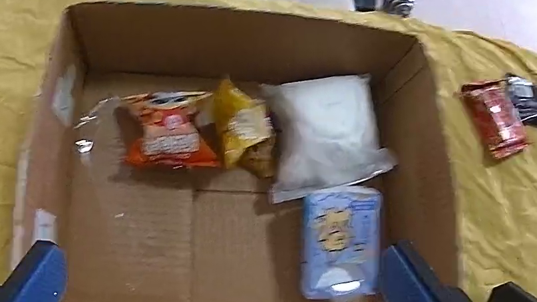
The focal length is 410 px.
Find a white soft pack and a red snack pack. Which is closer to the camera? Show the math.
White soft pack: at (327, 133), depth ≈ 35.5 cm
Red snack pack: at (494, 121), depth ≈ 43.3 cm
Compare the depths: 35.5 < 43.3
Closer: white soft pack
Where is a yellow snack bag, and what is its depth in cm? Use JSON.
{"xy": [241, 124], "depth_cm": 35.5}
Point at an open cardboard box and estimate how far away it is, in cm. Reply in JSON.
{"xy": [438, 140], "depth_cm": 32.5}
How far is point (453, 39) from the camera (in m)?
0.50
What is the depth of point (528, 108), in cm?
46.0
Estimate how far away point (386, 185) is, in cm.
40.0
